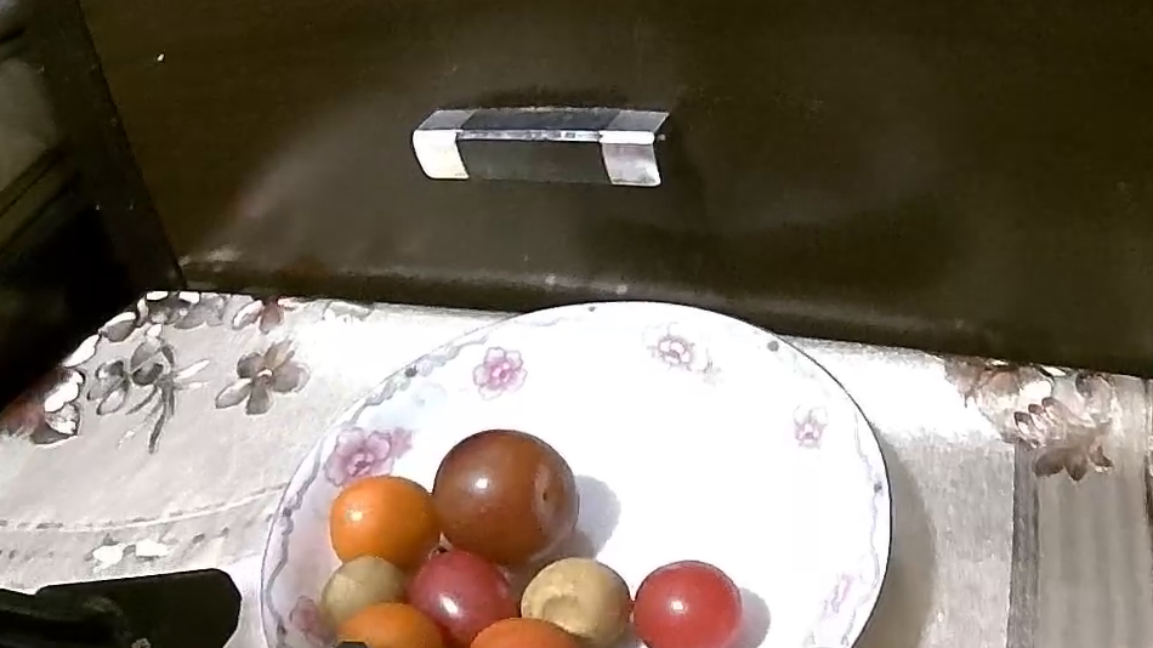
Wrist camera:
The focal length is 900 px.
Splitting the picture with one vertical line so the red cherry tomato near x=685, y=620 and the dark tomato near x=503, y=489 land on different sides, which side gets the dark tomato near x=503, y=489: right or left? left
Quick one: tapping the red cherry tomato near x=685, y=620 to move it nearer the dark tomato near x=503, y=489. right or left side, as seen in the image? right
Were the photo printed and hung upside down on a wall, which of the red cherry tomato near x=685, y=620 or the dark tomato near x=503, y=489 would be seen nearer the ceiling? the red cherry tomato
